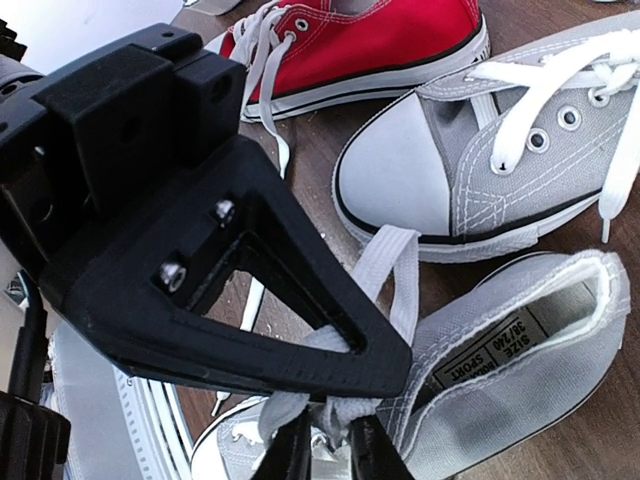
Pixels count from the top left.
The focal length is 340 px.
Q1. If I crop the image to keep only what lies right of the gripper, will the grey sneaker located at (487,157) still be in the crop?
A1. yes

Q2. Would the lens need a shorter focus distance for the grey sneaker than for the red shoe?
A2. yes

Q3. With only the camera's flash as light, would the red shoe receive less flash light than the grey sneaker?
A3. yes

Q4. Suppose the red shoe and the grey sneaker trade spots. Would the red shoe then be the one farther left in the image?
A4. no

